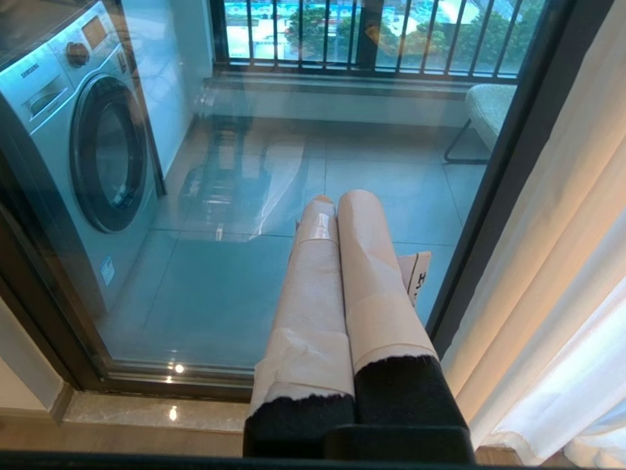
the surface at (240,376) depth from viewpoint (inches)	46.9
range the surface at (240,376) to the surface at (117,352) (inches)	14.1
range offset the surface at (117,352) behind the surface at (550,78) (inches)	22.3
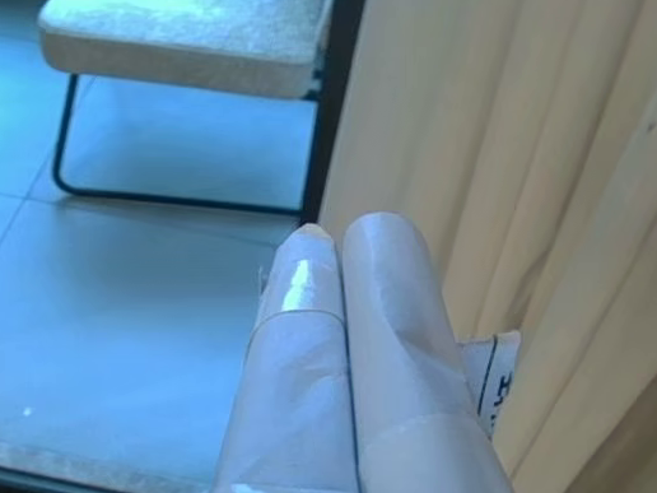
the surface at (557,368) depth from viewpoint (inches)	16.1
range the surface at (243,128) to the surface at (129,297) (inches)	23.3
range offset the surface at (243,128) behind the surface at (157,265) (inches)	12.3
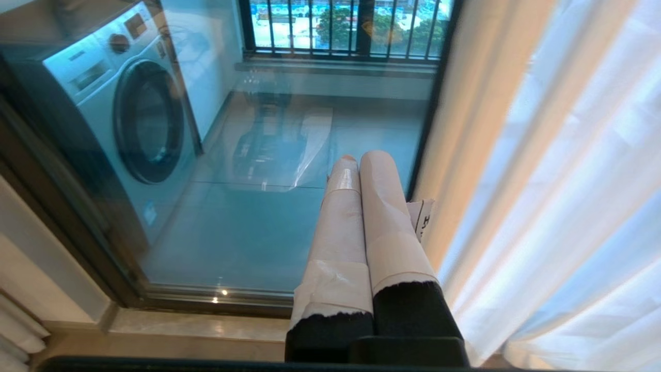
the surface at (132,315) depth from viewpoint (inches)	45.9
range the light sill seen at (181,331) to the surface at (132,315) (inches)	7.4
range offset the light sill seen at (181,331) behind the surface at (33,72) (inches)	21.9
